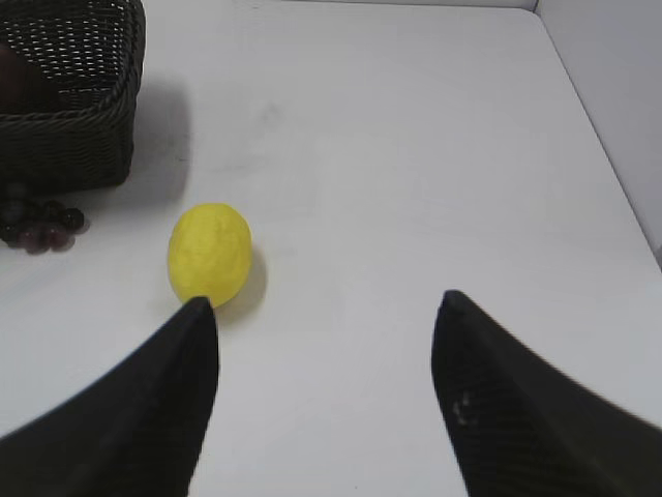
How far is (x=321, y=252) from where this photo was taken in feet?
1.368

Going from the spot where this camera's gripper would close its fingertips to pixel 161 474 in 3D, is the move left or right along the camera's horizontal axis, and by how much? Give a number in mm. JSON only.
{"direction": "left", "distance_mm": 26}

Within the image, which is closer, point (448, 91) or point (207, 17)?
point (448, 91)

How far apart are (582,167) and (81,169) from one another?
0.447 meters

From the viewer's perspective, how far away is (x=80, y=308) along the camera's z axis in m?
0.380

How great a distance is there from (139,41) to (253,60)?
0.553 ft

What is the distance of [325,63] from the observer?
578mm

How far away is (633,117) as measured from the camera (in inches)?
18.34

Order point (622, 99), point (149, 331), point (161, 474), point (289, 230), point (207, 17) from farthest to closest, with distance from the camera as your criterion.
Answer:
point (207, 17) > point (622, 99) > point (289, 230) > point (149, 331) > point (161, 474)

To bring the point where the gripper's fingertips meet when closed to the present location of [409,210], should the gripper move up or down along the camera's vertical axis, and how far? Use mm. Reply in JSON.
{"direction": "up", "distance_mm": 42}

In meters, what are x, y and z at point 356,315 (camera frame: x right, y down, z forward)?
(0.017, 0.065, 0.382)

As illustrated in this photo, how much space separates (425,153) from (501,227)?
0.105 metres

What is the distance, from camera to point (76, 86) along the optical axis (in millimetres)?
510

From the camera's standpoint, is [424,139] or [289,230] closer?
[289,230]

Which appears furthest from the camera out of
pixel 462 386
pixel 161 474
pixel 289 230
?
pixel 289 230

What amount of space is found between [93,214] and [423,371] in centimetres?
30.0

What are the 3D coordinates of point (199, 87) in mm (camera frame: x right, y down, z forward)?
(-144, -152, 546)

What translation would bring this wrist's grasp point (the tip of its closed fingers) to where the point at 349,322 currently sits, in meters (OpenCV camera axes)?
(0.013, 0.044, 0.258)

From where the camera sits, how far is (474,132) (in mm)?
512

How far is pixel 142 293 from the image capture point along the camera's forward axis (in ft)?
1.277

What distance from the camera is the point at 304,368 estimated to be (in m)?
0.356

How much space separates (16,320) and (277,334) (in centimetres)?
19.1

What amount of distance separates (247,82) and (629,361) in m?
0.439

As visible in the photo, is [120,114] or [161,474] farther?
[120,114]

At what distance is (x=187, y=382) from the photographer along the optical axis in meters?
0.096

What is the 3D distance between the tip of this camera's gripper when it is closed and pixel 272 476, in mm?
232

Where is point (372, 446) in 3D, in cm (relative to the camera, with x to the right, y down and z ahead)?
(2.5, 13.8, 32.5)
